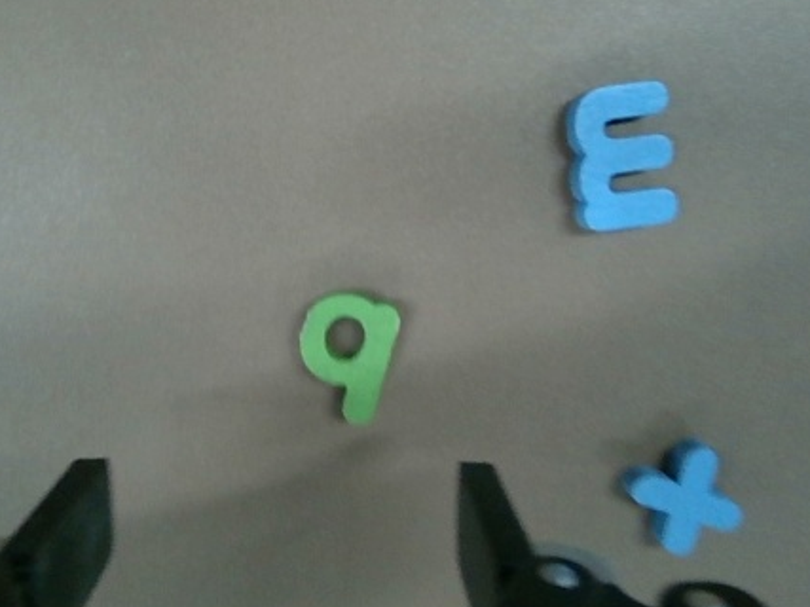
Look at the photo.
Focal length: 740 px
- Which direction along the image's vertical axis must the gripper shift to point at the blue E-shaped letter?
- up
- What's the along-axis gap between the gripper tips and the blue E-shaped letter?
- 2.7 centimeters
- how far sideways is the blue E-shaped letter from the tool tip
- right: 8.1 centimeters
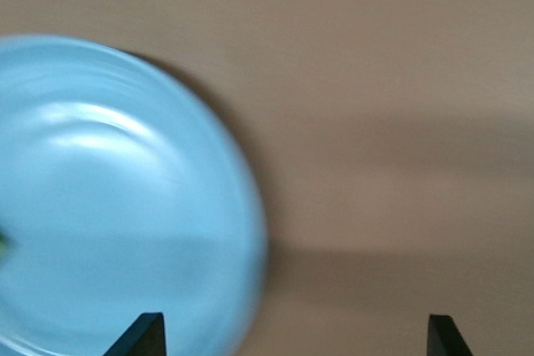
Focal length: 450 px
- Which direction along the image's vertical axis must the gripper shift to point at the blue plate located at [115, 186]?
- up
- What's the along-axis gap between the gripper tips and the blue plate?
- 7.5 centimeters
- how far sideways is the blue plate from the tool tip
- left: 10.0 centimeters
